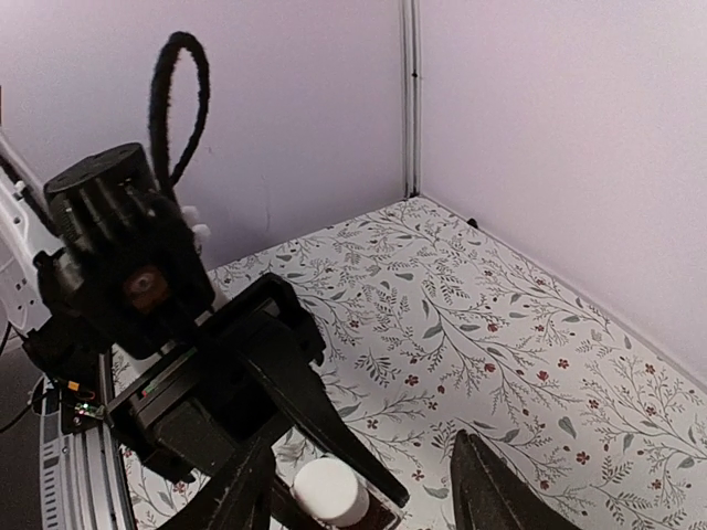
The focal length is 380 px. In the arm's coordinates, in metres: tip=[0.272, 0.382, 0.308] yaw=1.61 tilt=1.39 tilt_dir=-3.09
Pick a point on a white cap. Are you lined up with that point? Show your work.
White cap: pixel (327, 490)
Where the gripper would land if it went straight down: (361, 467)
Error right in the image ≈ -0.009 m
Error up in the image ≈ -0.007 m
Image right, in the arm's axes = (cos(yaw), sin(yaw)) = (cos(1.61), sin(1.61)) = (-0.039, 0.999)
Image up, in the arm's axes = (-sin(yaw), cos(yaw)) = (-0.999, -0.039)
Move = error right × image right + error up × image up = -0.009 × (-0.039, 0.999) + (-0.007) × (-0.999, -0.039) = (0.007, -0.009) m
New position = tip + move = (0.272, 0.382) + (0.007, -0.009) = (0.279, 0.373) m
Length of the move = √(0.007² + (-0.009)²) = 0.011 m
Lined up (within 0.02 m)? 0.011 < 0.02, so yes
